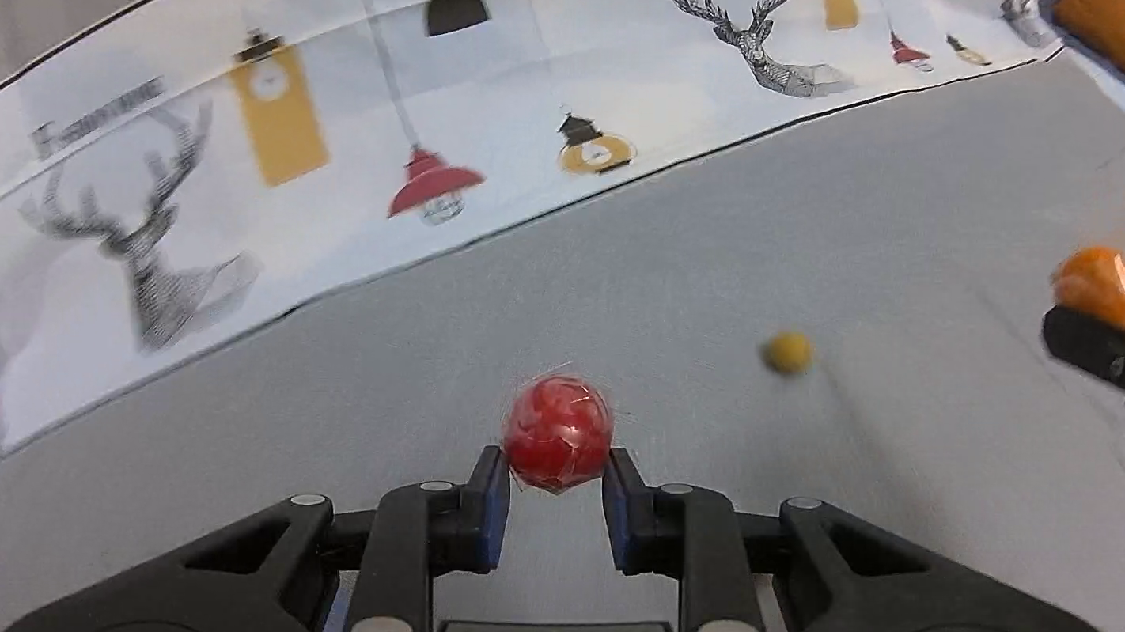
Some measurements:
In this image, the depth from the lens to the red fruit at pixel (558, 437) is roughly 0.143 m.
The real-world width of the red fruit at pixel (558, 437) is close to 0.028 m.
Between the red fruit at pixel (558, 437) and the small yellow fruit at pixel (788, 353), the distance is 0.238 m.
